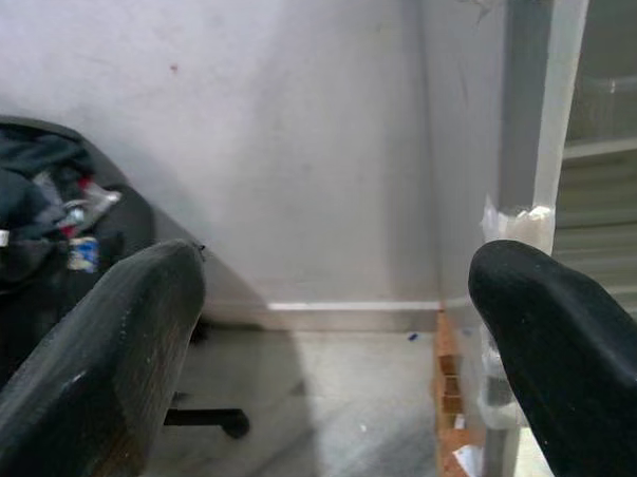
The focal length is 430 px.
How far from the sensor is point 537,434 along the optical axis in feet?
0.258

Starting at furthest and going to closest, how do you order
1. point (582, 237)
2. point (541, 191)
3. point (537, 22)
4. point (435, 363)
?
point (435, 363) → point (582, 237) → point (541, 191) → point (537, 22)

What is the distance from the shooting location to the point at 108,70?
700mm

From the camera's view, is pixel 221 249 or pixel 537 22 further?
pixel 221 249

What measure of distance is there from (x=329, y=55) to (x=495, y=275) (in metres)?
0.611

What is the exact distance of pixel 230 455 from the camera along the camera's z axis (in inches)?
33.40

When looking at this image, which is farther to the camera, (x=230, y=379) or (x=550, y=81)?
(x=230, y=379)

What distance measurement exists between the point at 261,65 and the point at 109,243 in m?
0.350

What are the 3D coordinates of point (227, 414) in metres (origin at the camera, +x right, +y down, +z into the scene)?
(-0.176, 0.341, 0.831)

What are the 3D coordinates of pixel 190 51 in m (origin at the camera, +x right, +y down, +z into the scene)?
(-0.197, -0.289, 0.660)

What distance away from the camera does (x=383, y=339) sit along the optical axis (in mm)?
973

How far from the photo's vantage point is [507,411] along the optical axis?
37.0cm

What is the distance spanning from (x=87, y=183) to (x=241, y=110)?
0.300 meters

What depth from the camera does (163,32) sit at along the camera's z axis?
0.646 m

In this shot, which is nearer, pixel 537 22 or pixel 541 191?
pixel 537 22

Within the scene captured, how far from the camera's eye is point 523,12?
17.7cm

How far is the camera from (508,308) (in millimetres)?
83

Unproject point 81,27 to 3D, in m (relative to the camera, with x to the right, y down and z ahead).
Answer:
(-0.366, -0.326, 0.659)

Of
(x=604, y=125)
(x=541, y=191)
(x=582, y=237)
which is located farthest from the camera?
(x=582, y=237)

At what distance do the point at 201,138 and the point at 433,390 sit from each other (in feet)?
2.160

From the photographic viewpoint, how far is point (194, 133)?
756 mm

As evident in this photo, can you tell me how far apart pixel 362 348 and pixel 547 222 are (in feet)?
2.522

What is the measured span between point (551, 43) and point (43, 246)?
57.8 centimetres
